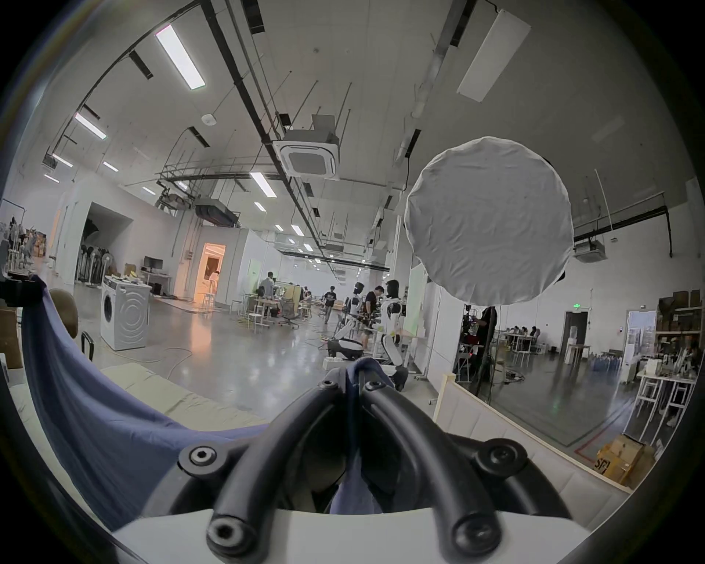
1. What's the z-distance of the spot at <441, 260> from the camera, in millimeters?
1015 mm
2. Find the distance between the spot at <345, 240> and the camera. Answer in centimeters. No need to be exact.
831 cm
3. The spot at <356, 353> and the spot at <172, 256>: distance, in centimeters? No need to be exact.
708 cm
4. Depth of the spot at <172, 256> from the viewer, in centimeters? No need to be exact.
557 cm
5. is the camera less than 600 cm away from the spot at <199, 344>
Yes
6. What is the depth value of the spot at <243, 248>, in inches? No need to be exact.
260 in
